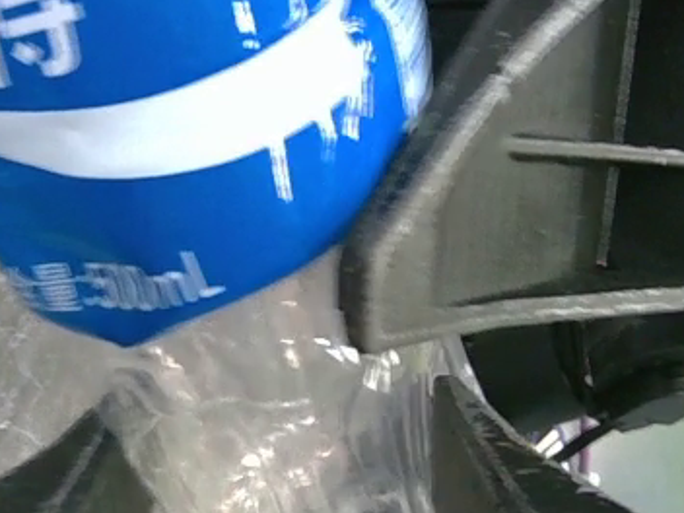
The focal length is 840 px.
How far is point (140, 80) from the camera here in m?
0.086

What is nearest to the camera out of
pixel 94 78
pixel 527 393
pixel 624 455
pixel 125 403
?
pixel 94 78

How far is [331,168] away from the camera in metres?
0.097

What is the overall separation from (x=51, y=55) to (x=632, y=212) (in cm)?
9.8

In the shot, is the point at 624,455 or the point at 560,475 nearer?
the point at 560,475

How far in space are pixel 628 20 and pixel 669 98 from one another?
0.57 inches

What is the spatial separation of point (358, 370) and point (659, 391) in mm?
270

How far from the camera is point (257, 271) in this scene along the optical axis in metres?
0.098

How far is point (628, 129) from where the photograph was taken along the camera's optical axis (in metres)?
0.144

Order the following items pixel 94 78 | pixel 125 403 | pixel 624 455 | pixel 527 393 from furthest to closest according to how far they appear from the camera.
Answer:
pixel 624 455, pixel 527 393, pixel 125 403, pixel 94 78

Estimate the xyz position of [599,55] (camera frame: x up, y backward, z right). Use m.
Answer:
(0.031, -0.132, 0.039)

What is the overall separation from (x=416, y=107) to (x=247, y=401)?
48 mm

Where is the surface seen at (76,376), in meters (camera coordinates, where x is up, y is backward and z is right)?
(-0.041, -0.280, -0.090)

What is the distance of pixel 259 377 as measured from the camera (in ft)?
0.391

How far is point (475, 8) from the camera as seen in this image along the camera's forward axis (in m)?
0.167

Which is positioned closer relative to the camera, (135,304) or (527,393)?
(135,304)

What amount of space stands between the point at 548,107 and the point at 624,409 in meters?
0.282

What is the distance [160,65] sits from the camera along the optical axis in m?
0.086

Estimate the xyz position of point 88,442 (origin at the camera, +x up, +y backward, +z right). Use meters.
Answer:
(-0.024, -0.108, -0.033)

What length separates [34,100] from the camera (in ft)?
0.280

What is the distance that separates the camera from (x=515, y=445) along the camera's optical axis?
0.363 feet

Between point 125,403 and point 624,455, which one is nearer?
point 125,403

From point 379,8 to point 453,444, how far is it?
5.6 cm
